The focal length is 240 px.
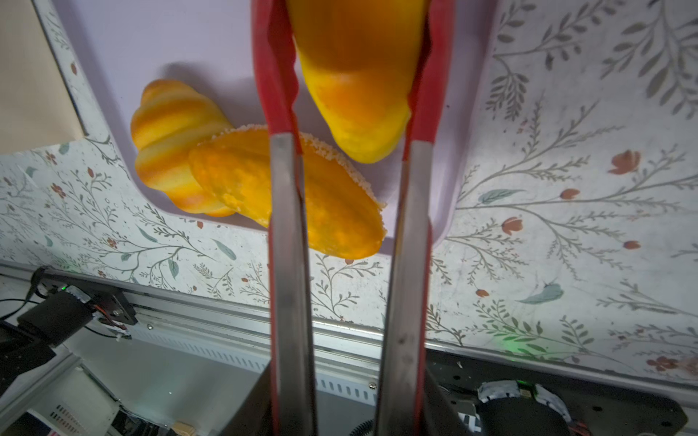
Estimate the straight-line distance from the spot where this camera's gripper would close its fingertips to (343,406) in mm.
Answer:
298

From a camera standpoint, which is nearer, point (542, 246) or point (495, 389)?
point (542, 246)

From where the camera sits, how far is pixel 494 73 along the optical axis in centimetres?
12.2

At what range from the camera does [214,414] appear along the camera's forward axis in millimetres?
504

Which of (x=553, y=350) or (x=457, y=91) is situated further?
(x=553, y=350)

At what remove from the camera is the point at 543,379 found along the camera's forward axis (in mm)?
200

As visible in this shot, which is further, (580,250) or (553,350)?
(553,350)

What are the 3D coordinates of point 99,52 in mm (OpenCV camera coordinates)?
(-181, -109, 178)

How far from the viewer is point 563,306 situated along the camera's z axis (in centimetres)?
16.9

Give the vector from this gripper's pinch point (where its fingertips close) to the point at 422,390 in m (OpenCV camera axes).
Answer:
(0.020, -0.009, -0.034)

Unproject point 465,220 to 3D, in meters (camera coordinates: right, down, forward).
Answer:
(0.078, 0.005, 0.161)

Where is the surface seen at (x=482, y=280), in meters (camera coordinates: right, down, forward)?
(0.099, 0.047, 0.178)

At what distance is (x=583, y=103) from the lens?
0.12 m

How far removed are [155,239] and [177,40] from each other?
208 mm

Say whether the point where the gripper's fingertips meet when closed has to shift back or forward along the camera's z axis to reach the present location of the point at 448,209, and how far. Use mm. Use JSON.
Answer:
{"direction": "forward", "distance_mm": 55}

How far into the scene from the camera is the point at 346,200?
122 millimetres

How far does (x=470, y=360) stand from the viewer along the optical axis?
218mm

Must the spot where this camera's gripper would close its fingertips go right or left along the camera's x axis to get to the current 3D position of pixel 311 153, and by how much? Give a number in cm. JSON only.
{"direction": "left", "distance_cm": 1.8}

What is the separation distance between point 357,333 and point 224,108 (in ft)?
0.72

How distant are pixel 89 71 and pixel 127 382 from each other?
0.73 metres

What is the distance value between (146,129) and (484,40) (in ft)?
0.62

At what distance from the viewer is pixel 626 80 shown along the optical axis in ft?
0.36

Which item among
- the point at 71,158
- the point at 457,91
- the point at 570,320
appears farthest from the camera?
the point at 71,158

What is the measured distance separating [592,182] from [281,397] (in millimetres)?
174

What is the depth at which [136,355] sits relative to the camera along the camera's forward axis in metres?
0.48

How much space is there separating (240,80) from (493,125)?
15.5cm

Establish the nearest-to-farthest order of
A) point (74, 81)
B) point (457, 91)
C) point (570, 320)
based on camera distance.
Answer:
point (457, 91) < point (570, 320) < point (74, 81)
